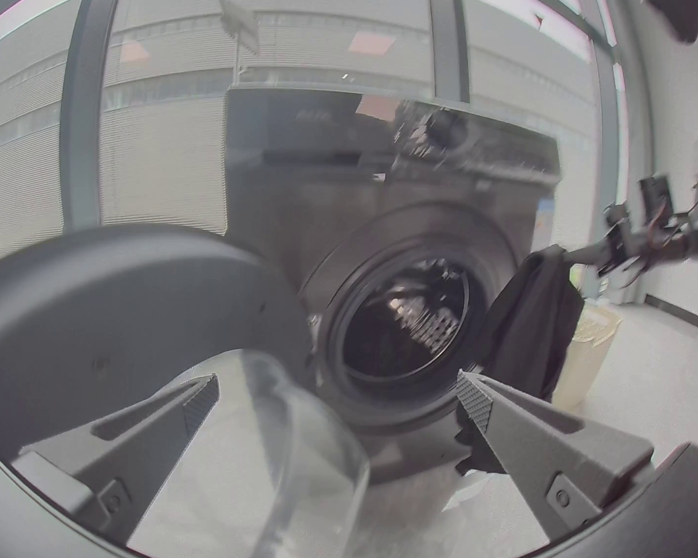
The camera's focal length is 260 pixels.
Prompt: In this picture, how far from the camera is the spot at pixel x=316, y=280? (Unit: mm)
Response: about 348 mm

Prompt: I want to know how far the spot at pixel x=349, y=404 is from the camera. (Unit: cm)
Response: about 44.4 cm

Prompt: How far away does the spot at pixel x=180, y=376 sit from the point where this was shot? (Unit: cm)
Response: about 12.0 cm

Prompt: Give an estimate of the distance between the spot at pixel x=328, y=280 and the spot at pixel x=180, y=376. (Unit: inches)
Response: about 9.8 in

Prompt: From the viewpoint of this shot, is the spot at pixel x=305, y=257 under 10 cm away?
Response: no

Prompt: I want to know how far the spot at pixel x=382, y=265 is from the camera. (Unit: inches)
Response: about 14.3 in

